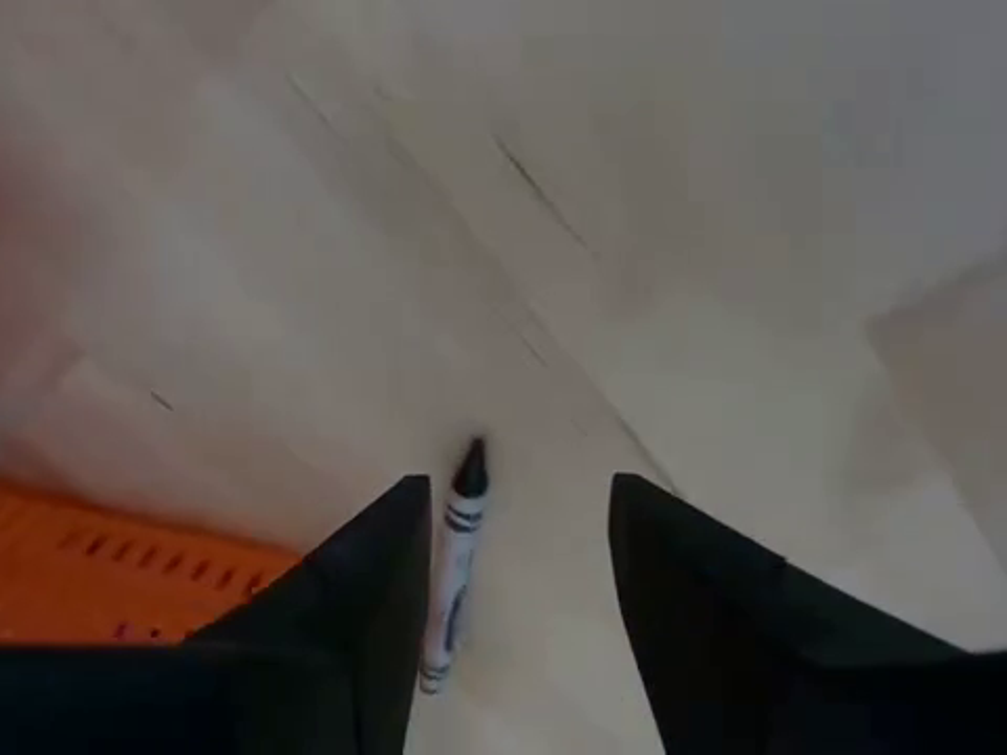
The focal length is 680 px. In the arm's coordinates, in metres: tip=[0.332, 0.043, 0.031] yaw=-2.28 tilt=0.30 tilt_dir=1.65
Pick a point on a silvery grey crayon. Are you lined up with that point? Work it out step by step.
Silvery grey crayon: at (464, 510)
Spot straight below the gripper: (550, 384)
Gap right in the image ≈ -0.016 m
Gap up in the image ≈ -0.035 m
Image right, in the arm's axes = (cos(yaw), sin(yaw)) = (cos(-2.28), sin(-2.28)) = (-0.651, -0.759)
Image up, in the arm's axes = (-sin(yaw), cos(yaw)) = (0.759, -0.651)
Move = gap right × image right + gap up × image up = -0.016 × (-0.651, -0.759) + (-0.035) × (0.759, -0.651) = (-0.016, 0.035) m
Goal = tip + move = (0.332, 0.043) + (-0.016, 0.035) = (0.316, 0.078) m
Distance to move = √((-0.016)² + 0.035²) = 0.038 m
Lined up (within 0.02 m)? 0.038 ≥ 0.02, so no
